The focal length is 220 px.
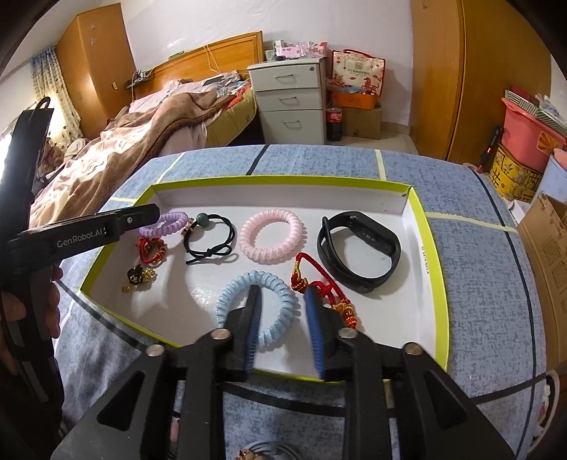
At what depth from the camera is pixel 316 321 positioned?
88 mm

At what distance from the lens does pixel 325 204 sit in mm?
192

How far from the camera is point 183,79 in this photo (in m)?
1.340

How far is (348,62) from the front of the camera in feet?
3.249

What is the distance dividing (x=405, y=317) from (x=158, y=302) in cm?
18.7

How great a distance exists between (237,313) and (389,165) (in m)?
0.236

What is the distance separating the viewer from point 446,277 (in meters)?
0.134

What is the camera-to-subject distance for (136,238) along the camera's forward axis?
0.201 metres

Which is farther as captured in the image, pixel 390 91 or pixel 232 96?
pixel 390 91

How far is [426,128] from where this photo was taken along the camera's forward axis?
2.956 feet

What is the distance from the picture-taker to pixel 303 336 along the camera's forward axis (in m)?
0.126

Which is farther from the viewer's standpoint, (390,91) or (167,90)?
(167,90)

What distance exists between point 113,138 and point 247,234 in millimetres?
1386

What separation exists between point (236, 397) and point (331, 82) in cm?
153.8

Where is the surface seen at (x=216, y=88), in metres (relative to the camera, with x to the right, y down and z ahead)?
(-0.411, -0.945, 1.095)

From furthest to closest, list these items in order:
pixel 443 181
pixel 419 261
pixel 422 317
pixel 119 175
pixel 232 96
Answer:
1. pixel 232 96
2. pixel 119 175
3. pixel 443 181
4. pixel 419 261
5. pixel 422 317

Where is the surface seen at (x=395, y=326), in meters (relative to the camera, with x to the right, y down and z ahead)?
(0.074, 0.058, 0.120)

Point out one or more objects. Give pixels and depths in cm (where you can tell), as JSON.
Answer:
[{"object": "red cord charm", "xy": [319, 283]}, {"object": "black hair tie", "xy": [213, 237]}, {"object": "black-and-gold charm", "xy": [138, 276], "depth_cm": 15.9}, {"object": "pink coil", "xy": [271, 235], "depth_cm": 18.3}, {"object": "red bracelet", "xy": [152, 249]}, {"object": "black wristband", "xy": [358, 248], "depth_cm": 16.4}]
